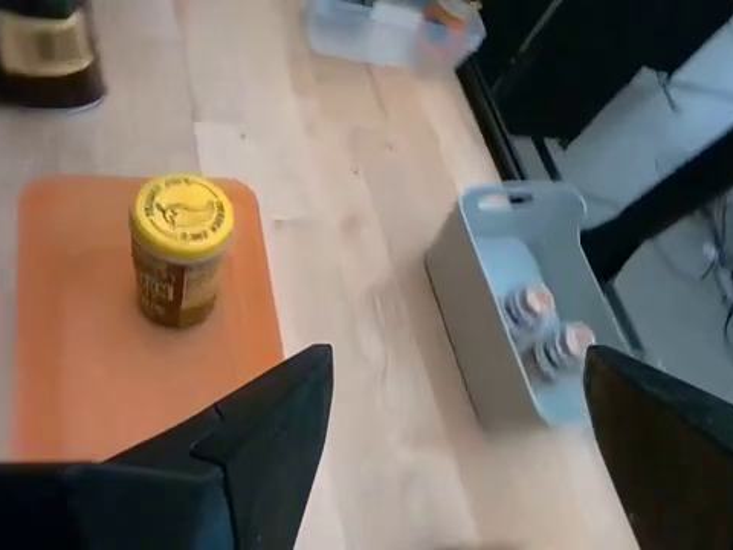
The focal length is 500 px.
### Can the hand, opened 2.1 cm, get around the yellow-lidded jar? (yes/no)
No.

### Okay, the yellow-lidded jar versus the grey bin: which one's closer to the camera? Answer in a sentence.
The yellow-lidded jar sits closer.

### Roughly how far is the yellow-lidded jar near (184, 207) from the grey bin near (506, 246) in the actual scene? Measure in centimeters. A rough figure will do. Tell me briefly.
About 31 cm apart.

